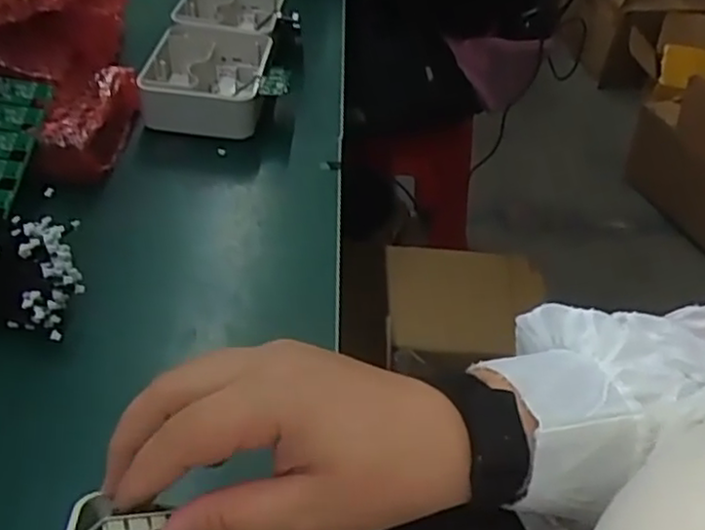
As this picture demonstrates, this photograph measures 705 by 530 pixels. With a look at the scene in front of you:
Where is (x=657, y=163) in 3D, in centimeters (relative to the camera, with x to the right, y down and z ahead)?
(66.9, -22.3, 153.3)

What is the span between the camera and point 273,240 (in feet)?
1.648

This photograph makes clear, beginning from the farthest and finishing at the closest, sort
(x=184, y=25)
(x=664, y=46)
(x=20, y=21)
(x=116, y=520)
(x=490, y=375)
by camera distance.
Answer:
(x=664, y=46) > (x=184, y=25) > (x=20, y=21) > (x=490, y=375) > (x=116, y=520)

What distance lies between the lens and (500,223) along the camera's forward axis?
1.715 meters

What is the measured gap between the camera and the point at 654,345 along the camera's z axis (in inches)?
12.71

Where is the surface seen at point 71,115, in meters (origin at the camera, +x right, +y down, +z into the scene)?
(-0.214, -0.114, 0.532)

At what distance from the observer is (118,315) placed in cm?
43.6

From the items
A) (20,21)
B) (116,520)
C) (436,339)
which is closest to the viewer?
(116,520)

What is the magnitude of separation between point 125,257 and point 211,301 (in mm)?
67

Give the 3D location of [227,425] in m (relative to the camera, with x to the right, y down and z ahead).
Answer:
(-0.046, 0.058, 0.256)

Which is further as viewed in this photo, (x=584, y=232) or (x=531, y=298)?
(x=584, y=232)

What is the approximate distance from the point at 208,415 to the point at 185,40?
47.2cm

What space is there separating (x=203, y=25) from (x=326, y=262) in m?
0.305

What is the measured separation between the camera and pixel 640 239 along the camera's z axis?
169.0cm

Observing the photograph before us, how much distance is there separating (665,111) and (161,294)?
1.670 meters

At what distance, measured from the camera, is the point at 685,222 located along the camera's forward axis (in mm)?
1595

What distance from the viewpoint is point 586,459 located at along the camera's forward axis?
0.298 m

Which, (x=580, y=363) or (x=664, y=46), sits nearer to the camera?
(x=580, y=363)

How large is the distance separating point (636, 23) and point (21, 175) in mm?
2118

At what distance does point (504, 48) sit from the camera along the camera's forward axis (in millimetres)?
1052

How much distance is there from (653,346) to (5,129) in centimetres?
44.9

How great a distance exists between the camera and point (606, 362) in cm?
32.2

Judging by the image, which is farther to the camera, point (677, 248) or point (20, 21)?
point (677, 248)
